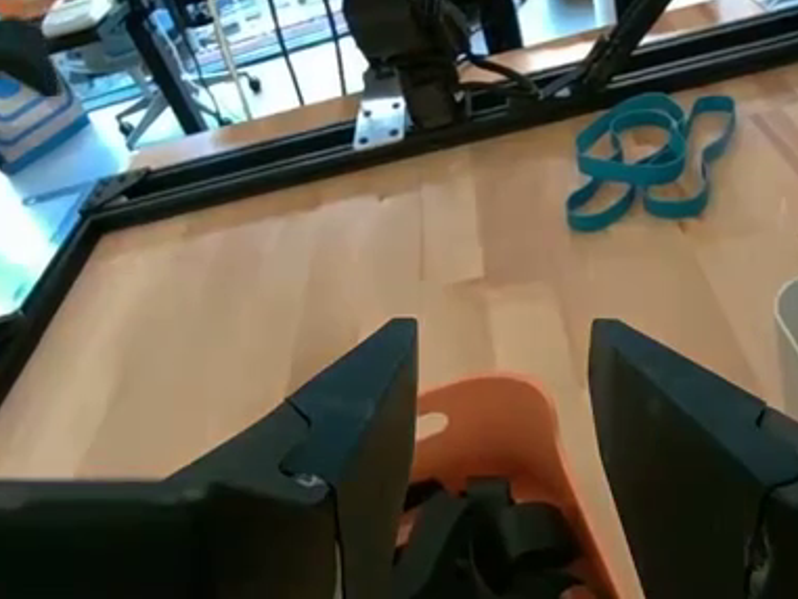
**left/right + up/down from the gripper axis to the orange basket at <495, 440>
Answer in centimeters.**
1.2 centimeters to the right, 14.9 centimeters down.

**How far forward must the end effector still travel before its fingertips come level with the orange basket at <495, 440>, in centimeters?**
17.2 centimeters.

